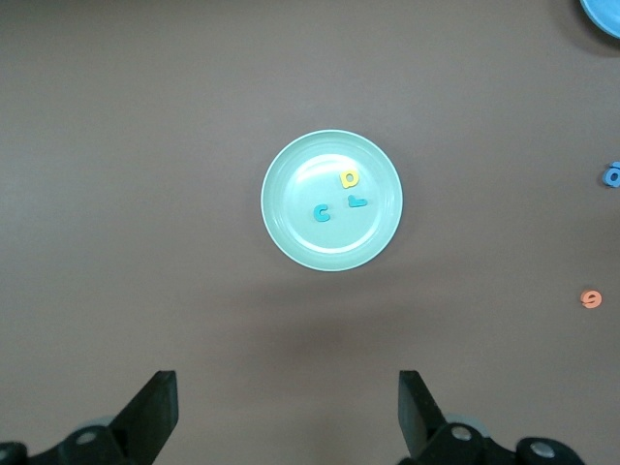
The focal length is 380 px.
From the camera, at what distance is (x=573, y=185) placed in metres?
0.531

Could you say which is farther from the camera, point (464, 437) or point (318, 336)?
point (318, 336)

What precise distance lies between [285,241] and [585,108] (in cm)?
46.0

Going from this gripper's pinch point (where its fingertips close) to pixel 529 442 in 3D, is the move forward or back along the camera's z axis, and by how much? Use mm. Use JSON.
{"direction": "back", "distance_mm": 66}

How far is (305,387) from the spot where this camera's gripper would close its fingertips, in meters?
0.453

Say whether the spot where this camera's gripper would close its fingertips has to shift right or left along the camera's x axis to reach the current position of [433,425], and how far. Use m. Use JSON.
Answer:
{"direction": "right", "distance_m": 0.047}

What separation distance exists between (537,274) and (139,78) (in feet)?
2.124

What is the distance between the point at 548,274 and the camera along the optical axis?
546mm

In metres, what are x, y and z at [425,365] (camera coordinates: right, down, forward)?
(0.172, 0.196, 0.570)

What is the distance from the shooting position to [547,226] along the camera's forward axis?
1.767 feet

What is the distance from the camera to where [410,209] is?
545mm

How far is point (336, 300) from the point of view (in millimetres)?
566

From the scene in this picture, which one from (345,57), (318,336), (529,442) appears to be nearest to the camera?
(529,442)

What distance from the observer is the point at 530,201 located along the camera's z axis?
0.536 meters

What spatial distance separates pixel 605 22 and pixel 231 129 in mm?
524

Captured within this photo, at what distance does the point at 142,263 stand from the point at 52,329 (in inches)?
7.41

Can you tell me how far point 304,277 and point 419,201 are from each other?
0.202 metres

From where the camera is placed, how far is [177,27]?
0.532m

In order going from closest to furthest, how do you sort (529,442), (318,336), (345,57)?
(529,442), (345,57), (318,336)

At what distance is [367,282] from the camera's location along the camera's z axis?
560 millimetres

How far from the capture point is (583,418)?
567 millimetres

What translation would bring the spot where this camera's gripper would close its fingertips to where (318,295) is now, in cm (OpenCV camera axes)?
(1.8, 2.7, 40.2)

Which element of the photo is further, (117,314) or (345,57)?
(117,314)

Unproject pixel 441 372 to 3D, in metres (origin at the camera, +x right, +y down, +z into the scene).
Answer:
(0.196, 0.207, 0.570)

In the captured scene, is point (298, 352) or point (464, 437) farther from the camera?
point (298, 352)

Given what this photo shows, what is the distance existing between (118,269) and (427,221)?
18.65 inches

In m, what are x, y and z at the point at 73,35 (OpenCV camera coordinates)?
(-0.348, -0.293, 0.540)
